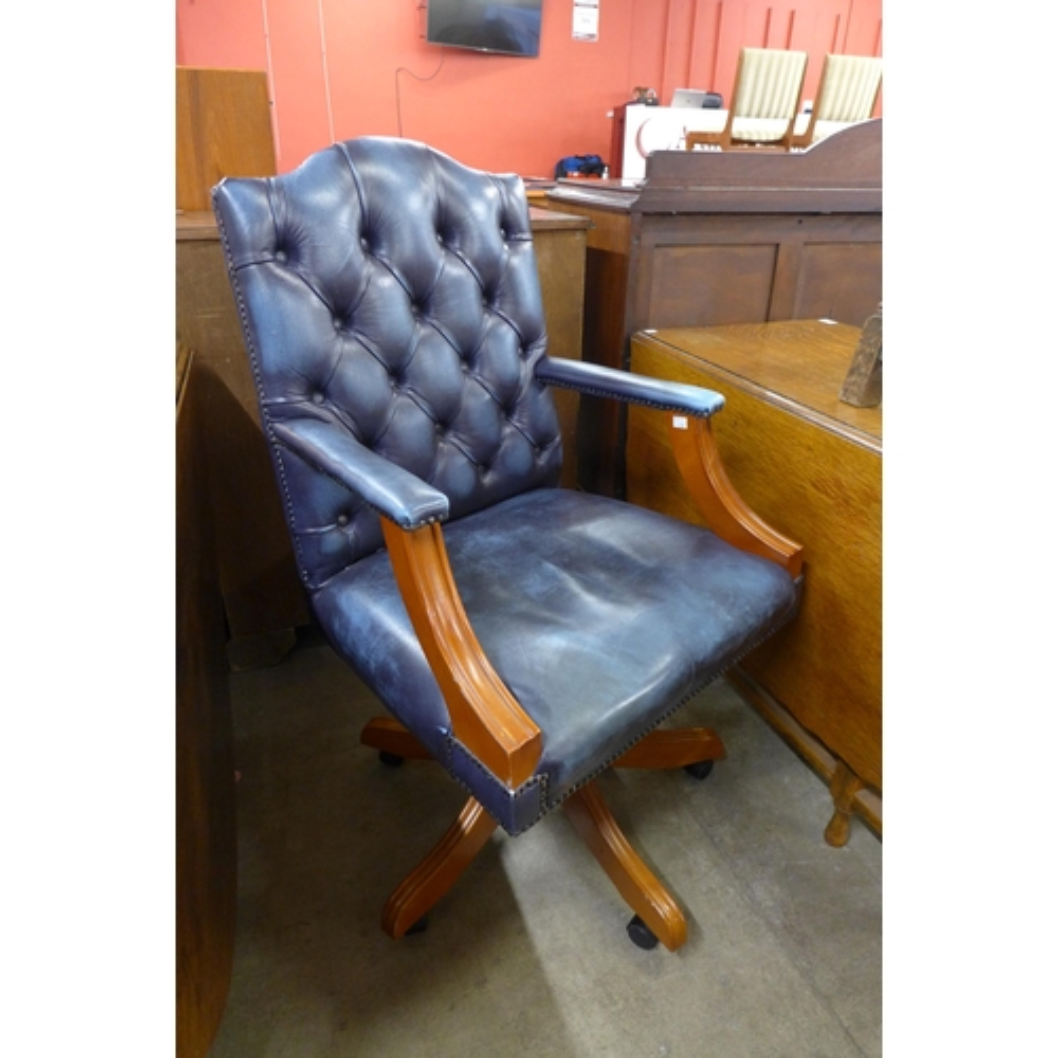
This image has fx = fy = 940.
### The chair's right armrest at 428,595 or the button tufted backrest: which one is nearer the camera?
In the depth comparison of the chair's right armrest at 428,595 and the button tufted backrest, the closer one is the chair's right armrest.

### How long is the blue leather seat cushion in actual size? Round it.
The maximum extent of the blue leather seat cushion is roughly 0.58 meters.

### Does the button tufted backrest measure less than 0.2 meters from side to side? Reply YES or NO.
NO

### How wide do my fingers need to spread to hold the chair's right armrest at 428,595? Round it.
The estimated width of the chair's right armrest at 428,595 is 0.06 meters.

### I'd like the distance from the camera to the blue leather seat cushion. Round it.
The camera sees the blue leather seat cushion at a depth of 1.17 meters.

